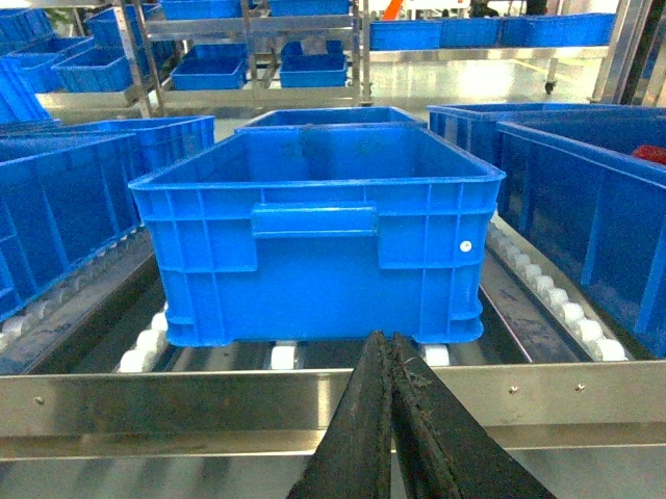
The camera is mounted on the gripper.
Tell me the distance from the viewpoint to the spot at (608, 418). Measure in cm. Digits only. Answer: 36.7
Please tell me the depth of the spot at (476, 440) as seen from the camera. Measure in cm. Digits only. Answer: 6.7
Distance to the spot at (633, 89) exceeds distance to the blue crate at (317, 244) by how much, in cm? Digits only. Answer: 57.6
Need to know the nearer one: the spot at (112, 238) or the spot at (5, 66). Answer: spot at (112, 238)
